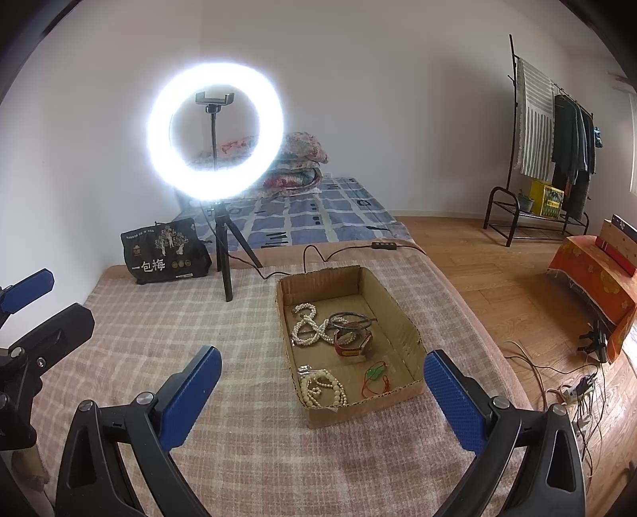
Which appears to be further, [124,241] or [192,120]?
[192,120]

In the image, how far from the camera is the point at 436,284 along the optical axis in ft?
1.622

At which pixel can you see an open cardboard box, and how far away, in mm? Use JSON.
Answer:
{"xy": [392, 314], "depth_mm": 376}

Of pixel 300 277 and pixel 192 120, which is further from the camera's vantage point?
pixel 192 120

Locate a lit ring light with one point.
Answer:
(217, 131)

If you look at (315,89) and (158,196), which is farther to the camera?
(315,89)

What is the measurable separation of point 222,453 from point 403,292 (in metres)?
0.433

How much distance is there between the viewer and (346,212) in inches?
37.91

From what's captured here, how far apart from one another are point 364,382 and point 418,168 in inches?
68.48

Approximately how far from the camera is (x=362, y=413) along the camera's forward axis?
266mm

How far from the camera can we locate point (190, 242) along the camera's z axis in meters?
0.524

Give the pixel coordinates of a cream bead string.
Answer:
(325, 383)

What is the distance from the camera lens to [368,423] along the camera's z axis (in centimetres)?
26.8

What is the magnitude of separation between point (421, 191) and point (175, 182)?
5.773 feet

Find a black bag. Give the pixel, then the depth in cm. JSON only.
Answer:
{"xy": [165, 254], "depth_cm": 52.3}

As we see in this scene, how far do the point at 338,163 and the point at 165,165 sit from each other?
1.389 meters

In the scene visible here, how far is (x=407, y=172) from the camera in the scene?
1625mm

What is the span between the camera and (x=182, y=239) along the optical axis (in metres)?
0.519

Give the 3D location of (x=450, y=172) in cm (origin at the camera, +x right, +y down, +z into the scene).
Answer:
(103.0, -82.3, 161.9)

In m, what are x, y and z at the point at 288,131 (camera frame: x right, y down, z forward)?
(-0.216, -0.965, 1.414)

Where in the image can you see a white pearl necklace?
[308, 326]

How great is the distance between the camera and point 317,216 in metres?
0.939
